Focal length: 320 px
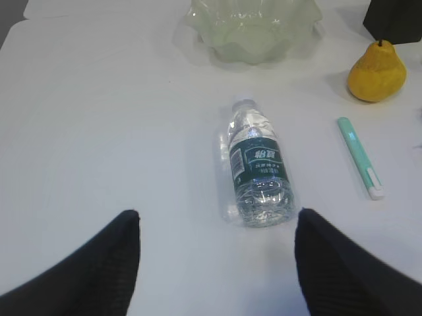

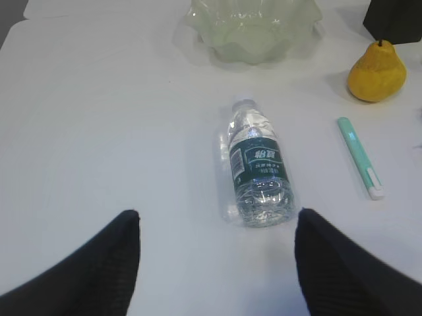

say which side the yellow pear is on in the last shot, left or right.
right

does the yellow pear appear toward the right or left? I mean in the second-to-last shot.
right

